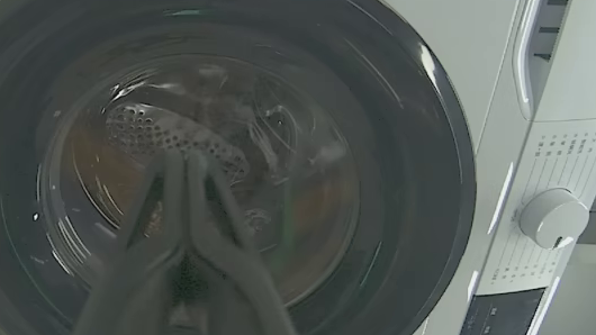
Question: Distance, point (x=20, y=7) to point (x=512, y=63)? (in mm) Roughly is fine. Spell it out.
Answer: Three hundred seventy-three millimetres

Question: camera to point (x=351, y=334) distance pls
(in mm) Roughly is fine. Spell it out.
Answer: Five hundred forty-seven millimetres

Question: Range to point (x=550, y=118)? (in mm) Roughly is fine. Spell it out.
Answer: Four hundred eighty-seven millimetres

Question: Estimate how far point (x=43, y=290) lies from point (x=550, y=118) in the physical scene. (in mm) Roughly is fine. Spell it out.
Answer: Four hundred seventy millimetres

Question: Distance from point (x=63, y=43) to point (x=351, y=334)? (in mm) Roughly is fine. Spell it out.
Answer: Three hundred sixty-eight millimetres

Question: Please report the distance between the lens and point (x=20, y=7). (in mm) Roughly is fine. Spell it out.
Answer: Three hundred sixty millimetres

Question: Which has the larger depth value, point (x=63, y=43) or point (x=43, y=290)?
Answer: Point (x=43, y=290)

